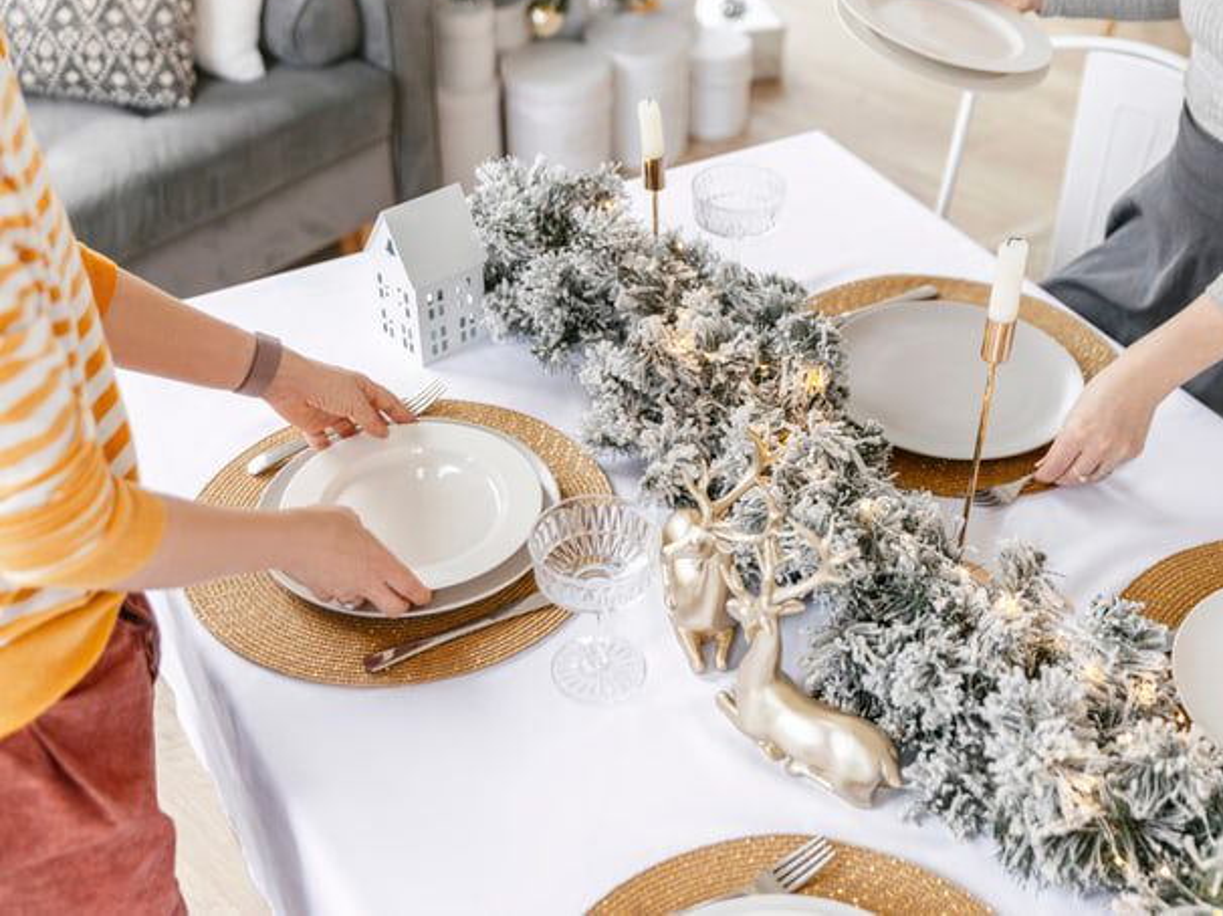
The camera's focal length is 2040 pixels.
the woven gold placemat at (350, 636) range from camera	1.80 metres
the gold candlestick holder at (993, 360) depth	1.81 metres
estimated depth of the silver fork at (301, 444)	1.98 metres
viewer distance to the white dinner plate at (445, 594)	1.83 metres
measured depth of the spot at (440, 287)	2.10 metres
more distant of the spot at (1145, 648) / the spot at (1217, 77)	The spot at (1217, 77)
